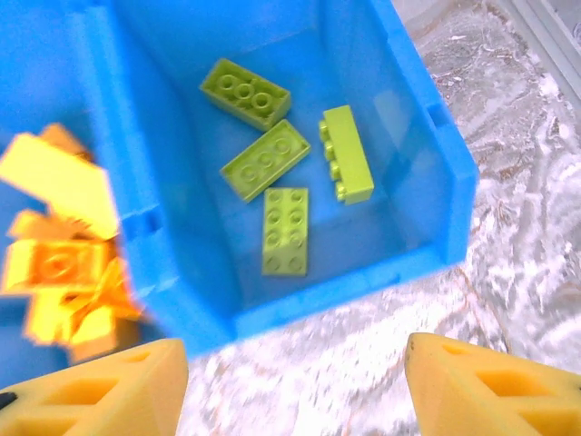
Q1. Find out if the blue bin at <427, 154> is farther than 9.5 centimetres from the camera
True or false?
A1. true

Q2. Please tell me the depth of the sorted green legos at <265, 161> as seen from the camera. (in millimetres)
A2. approx. 271 millimetres

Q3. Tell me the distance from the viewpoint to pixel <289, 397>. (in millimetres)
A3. approx. 246 millimetres

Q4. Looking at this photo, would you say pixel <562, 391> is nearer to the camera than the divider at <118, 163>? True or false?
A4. true

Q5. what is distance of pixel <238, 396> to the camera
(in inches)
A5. approx. 9.8 inches

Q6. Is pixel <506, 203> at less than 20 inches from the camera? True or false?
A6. true

